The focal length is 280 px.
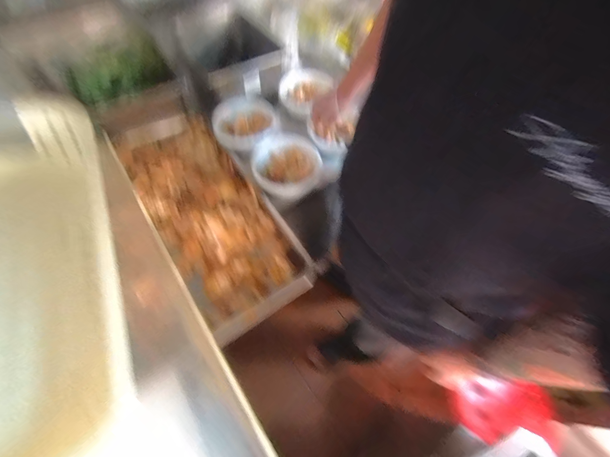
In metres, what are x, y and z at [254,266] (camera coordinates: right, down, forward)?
(-0.107, 0.080, 0.586)

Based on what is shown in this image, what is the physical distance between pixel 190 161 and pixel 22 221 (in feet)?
1.775

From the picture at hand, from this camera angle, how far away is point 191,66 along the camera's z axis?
923 mm

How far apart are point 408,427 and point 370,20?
154.3 cm

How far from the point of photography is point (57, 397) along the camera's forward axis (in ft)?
0.537

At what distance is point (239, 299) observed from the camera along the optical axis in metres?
0.539

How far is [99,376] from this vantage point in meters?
0.176

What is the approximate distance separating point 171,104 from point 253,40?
48.5cm

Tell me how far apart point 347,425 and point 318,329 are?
402 mm

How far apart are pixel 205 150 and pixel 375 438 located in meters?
1.211

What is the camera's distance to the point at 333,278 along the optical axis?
4.793 ft

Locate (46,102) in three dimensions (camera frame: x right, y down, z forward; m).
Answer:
(-0.197, -0.096, 0.211)

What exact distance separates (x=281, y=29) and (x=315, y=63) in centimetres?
16.0

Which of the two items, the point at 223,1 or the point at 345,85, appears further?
the point at 223,1

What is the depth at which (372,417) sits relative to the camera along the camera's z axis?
3.762 feet

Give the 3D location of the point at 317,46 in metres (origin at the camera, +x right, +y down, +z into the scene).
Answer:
(0.045, -0.655, 1.005)

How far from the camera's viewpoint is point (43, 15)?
1.911 feet

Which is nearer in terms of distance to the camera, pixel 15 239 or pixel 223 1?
pixel 15 239

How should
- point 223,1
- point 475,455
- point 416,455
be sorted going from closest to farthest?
point 475,455
point 223,1
point 416,455

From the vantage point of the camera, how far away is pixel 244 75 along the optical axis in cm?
77.0

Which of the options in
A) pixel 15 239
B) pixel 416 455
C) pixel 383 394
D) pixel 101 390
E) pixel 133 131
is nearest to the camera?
pixel 101 390

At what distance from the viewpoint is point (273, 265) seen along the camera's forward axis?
0.588 metres
